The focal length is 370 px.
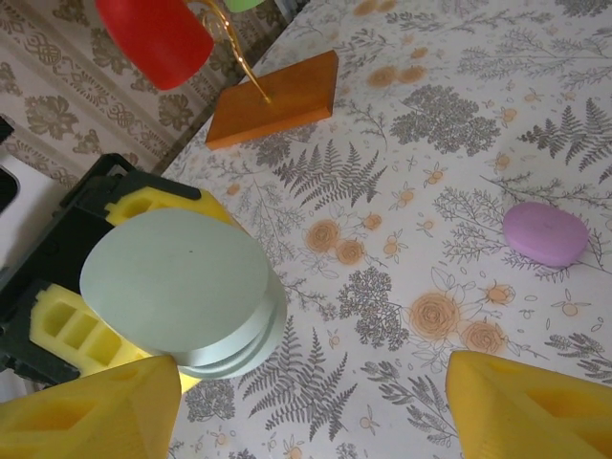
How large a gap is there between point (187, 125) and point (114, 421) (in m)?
0.72

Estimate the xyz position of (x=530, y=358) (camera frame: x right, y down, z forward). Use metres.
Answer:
(0.162, 0.094, 0.271)

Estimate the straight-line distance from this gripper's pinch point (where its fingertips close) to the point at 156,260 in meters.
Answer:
0.05

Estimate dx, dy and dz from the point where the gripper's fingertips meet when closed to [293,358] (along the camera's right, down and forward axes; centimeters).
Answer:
(-1.6, 8.8, 26.5)

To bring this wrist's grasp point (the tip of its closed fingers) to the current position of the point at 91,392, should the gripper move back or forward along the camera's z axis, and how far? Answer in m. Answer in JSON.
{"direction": "back", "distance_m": 0.022}

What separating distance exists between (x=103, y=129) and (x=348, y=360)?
0.55 meters

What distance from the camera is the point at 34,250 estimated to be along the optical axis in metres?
0.15

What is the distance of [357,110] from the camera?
0.49 m

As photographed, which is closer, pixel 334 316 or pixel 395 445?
pixel 395 445

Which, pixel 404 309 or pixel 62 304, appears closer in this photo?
pixel 62 304

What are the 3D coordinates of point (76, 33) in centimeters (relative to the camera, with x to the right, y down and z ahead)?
(-34.5, -29.0, 54.7)

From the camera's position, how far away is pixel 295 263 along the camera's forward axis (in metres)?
0.41

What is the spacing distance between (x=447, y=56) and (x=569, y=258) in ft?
0.98

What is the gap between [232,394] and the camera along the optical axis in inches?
14.53

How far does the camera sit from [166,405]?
0.285ft

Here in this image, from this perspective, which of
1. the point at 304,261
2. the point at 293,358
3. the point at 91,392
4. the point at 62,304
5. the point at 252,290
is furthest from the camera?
the point at 304,261

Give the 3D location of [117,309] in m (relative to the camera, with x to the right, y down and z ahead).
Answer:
(-0.050, 0.021, 0.098)

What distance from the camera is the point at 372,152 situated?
438 mm

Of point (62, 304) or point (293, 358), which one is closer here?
point (62, 304)

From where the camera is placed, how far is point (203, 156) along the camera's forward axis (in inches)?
23.67

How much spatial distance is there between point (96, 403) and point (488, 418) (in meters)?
0.08

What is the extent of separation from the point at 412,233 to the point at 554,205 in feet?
0.40

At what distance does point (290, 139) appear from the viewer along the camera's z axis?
520 millimetres

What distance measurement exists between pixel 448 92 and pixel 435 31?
0.400ft

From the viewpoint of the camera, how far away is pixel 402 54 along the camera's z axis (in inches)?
19.63

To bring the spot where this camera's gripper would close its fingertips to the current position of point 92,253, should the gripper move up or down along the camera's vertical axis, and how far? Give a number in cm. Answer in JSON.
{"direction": "up", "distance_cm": 2.8}

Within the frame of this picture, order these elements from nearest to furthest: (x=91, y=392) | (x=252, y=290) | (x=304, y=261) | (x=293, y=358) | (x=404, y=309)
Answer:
(x=91, y=392)
(x=252, y=290)
(x=404, y=309)
(x=293, y=358)
(x=304, y=261)
